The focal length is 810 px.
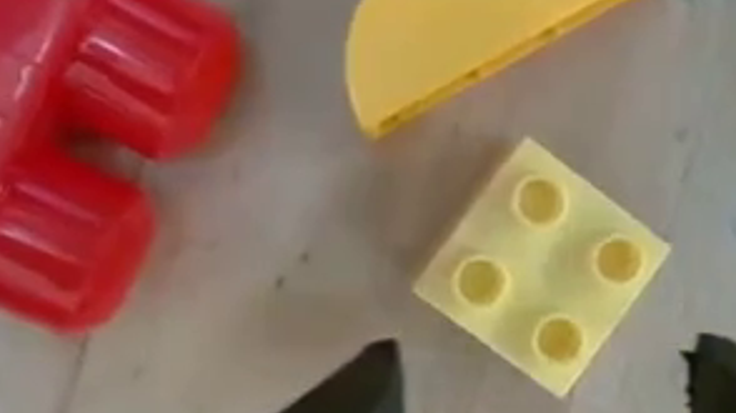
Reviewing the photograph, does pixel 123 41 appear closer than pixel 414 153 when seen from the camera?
Yes

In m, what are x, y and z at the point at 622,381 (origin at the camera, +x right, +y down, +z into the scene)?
(0.049, 0.034, 0.151)

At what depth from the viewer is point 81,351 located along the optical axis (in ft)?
0.504

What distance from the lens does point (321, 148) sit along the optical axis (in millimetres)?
152

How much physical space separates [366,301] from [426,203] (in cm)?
2.1

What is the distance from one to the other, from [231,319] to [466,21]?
0.070 metres

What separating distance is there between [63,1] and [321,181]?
51 millimetres

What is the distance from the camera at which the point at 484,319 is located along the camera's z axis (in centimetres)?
13.0

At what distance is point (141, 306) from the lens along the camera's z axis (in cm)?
15.3

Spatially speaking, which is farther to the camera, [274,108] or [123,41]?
[274,108]

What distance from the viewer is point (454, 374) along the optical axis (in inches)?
5.97

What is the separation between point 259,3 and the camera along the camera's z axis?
15.2 cm

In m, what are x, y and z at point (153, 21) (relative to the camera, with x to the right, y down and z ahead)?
(-0.031, -0.027, 0.128)

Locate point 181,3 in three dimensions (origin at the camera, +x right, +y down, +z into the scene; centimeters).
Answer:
(-2.7, -3.1, 13.1)

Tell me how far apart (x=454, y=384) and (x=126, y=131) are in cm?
7.2

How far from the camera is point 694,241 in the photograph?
0.150 metres

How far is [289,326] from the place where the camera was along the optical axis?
0.153 m

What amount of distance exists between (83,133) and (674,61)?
0.107m

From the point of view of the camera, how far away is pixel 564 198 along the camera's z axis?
128mm
